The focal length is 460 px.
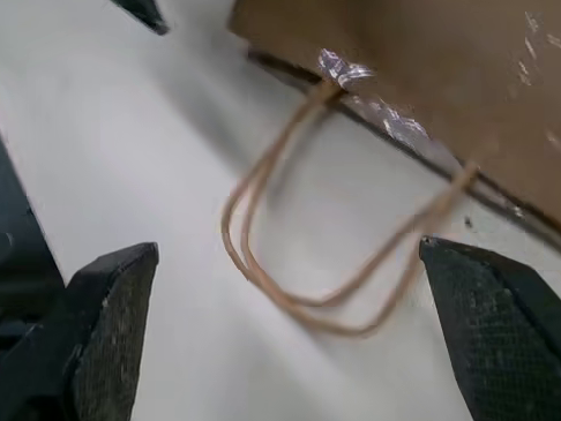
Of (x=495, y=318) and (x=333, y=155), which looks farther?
(x=333, y=155)

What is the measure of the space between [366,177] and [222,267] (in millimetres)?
68

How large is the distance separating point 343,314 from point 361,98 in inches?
3.73

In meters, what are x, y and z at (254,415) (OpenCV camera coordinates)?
(-0.009, 0.067, 0.148)

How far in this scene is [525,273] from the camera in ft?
0.258

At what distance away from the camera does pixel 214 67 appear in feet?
0.734

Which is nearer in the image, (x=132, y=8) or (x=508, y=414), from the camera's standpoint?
(x=508, y=414)

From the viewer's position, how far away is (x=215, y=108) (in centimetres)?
21.2

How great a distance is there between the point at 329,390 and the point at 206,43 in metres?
0.174

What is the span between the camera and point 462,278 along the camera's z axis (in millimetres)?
88

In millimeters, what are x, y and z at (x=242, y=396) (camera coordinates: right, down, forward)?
(-13, 62, 152)

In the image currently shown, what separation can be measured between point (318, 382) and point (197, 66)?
0.158m

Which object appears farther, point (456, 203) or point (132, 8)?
point (456, 203)

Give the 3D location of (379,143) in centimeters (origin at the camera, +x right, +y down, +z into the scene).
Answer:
(4.1, -2.8, 19.4)

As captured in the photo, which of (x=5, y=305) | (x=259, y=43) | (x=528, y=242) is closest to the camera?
(x=528, y=242)

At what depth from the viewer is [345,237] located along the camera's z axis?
17.7 cm

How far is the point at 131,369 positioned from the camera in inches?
3.14

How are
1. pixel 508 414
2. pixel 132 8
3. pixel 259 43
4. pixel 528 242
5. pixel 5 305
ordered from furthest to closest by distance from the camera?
pixel 5 305, pixel 259 43, pixel 528 242, pixel 132 8, pixel 508 414

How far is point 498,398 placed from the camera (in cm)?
7.5

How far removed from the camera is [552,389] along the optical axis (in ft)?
0.209

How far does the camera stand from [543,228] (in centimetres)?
17.1

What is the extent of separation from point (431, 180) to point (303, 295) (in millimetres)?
69
